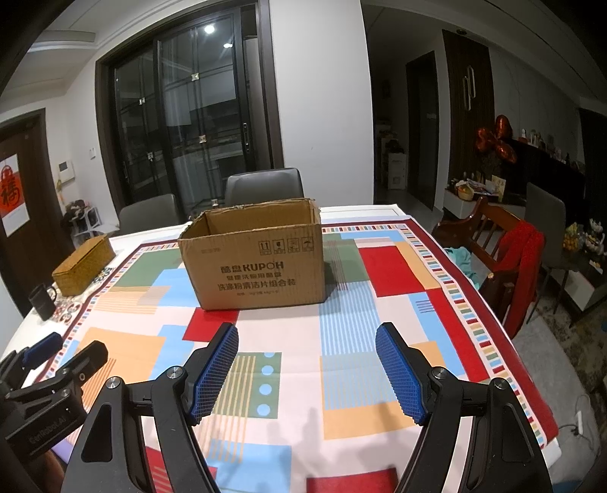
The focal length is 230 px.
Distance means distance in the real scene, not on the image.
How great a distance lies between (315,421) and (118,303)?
526 millimetres

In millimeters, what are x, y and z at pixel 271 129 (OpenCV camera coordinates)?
(-226, -828, 1299)

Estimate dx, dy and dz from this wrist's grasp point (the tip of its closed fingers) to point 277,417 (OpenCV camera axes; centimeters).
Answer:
(-3.8, 15.4, 11.0)

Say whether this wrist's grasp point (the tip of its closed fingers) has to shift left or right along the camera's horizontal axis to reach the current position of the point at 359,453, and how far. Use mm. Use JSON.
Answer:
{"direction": "right", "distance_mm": 57}

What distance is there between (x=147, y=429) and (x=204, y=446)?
0.096 metres

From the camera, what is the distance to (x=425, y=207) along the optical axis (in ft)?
8.962

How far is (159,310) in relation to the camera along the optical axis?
0.414m

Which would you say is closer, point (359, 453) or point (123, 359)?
point (359, 453)

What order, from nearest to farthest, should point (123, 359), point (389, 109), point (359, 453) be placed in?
point (359, 453), point (123, 359), point (389, 109)

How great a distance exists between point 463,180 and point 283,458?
2785 millimetres

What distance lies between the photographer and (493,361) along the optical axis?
24.8cm

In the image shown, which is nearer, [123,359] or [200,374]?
[200,374]

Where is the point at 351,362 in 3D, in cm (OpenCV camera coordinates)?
(6.2, 14.1, 30.1)

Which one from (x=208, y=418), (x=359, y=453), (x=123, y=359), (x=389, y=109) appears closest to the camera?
(x=359, y=453)

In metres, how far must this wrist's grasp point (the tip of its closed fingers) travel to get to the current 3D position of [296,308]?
0.279

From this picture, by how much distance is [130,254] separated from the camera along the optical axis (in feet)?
2.185

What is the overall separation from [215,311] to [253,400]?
20.1 cm

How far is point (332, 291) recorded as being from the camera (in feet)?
1.424

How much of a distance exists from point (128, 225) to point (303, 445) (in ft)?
3.831

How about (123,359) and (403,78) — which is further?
(403,78)

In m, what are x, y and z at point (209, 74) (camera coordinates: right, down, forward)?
(-0.676, -1.294, 1.124)

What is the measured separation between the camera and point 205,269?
35.5 centimetres

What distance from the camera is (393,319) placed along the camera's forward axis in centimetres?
36.0

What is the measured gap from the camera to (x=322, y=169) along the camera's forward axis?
1.435 metres

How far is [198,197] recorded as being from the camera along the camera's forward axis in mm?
1648

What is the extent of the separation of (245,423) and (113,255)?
0.814m

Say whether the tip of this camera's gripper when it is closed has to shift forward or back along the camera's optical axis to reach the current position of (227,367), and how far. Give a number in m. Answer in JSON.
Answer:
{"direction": "back", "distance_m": 0.031}
